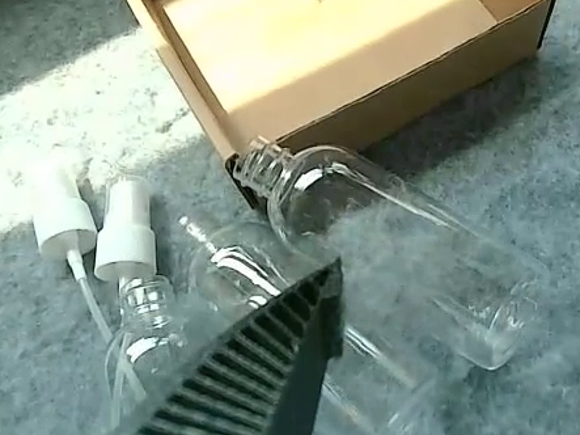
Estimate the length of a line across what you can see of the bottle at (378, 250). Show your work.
Actual size ≈ 12.1 cm
Edge pixels: (236, 165), (520, 335)
Size in pixels = sqrt((520 - 236)^2 + (335 - 165)^2) = 331 px
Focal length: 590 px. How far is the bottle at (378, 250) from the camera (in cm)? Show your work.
Distance = focal length * actual size / size in pixels = 590 * 12.1 / 331 = 21.6 cm
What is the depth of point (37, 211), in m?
0.247
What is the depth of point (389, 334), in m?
0.222
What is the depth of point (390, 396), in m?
0.213
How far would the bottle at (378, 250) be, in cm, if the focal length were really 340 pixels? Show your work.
Distance = focal length * actual size / size in pixels = 340 * 12.1 / 331 = 12.4 cm
